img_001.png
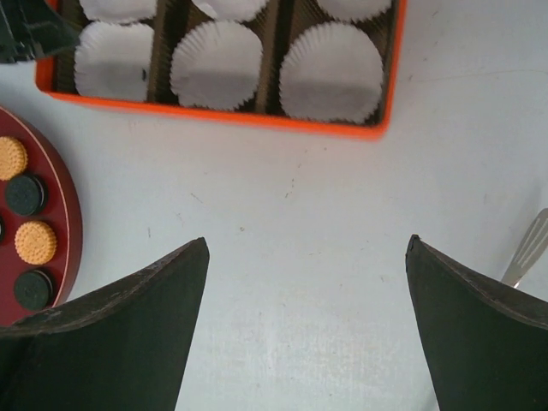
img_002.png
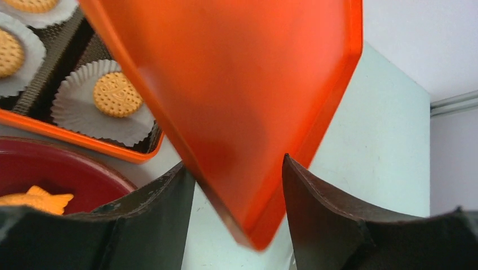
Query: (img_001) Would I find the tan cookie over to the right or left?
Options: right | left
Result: left
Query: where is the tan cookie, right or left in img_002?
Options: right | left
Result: left
